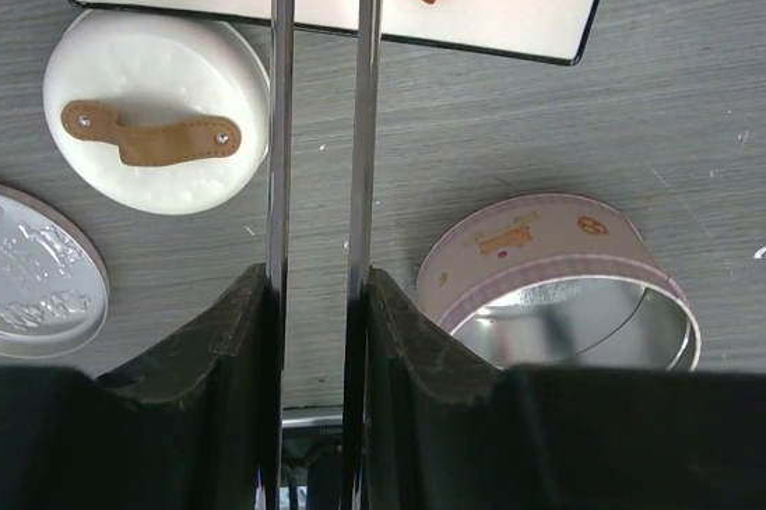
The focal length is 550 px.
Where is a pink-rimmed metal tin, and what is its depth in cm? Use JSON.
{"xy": [544, 280], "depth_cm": 24.5}
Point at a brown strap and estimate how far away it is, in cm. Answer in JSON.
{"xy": [208, 137], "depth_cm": 25.2}
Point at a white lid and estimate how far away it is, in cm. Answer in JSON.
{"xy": [165, 70], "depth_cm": 23.8}
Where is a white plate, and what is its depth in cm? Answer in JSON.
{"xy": [524, 4], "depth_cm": 22.0}
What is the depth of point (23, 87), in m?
0.27
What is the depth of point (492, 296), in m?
0.25
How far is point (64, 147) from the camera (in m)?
0.26
